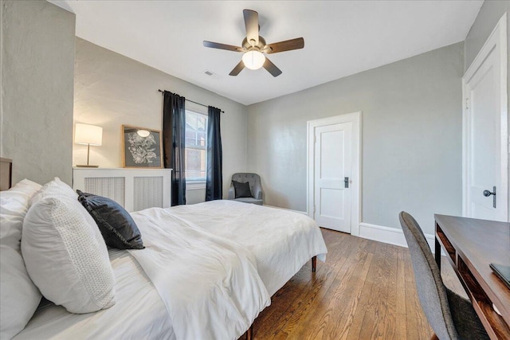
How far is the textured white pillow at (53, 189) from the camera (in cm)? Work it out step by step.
Opposite edges: (29, 202), (77, 196)
Real size ≈ 27.6 cm
Size in the image = √((77 - 29)² + (202 - 196)²) = 48 px
Focal length ≈ 190 px
Distance from the camera = focal length · real size / size in the image = 190 · 27.6 / 48 = 109.2 cm
